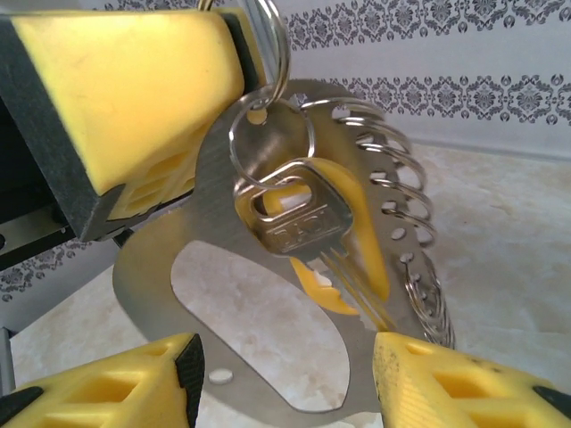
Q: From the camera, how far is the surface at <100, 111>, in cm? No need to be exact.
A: The surface at <100, 111> sits about 7 cm away.
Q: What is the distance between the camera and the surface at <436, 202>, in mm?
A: The camera is 491 mm from the surface at <436, 202>.
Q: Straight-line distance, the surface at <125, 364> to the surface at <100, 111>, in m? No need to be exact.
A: Straight line: 0.05 m.
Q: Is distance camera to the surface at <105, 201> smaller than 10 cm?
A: yes
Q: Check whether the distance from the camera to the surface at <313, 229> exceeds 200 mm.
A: no
